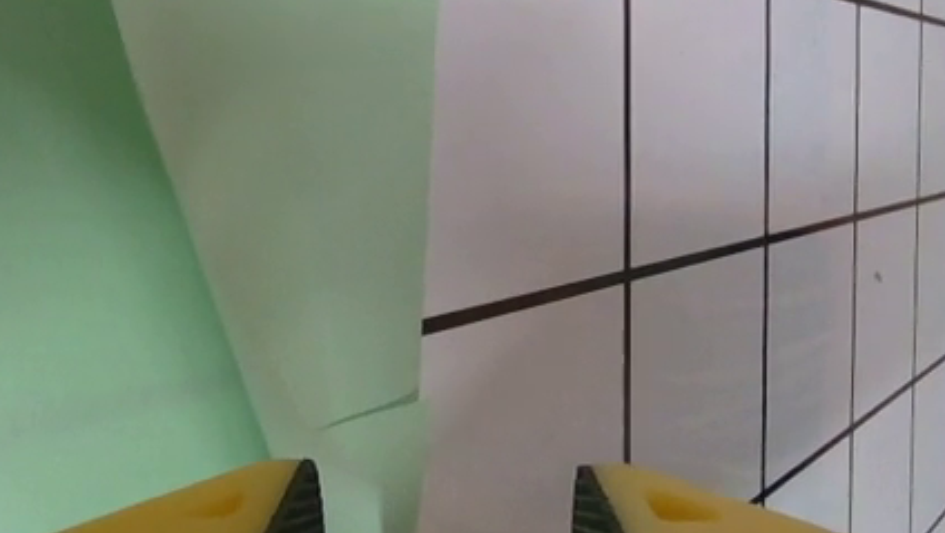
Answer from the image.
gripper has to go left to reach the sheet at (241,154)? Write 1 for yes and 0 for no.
1

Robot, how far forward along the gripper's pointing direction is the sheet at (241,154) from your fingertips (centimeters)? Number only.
8.0

